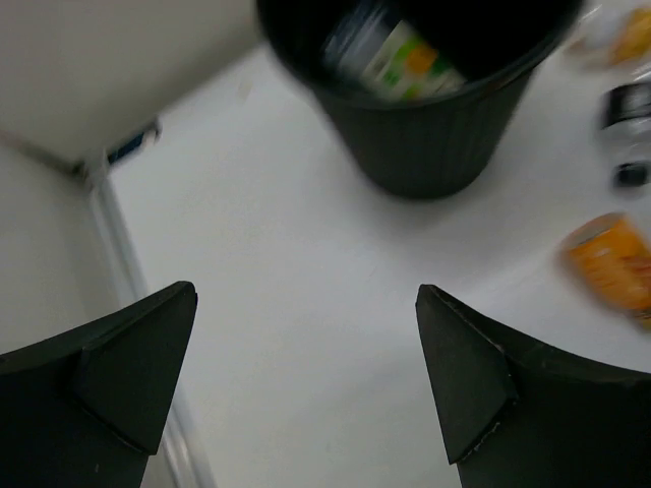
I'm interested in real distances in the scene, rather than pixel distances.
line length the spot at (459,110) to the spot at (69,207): 64.6 cm.
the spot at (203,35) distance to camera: 59.5 cm.
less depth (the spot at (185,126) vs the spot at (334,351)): The spot at (334,351).
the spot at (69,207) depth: 66.1 cm.
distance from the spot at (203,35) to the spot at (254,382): 50.8 cm.
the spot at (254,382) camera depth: 51.3 cm.
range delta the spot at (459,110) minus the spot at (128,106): -38.1 cm.
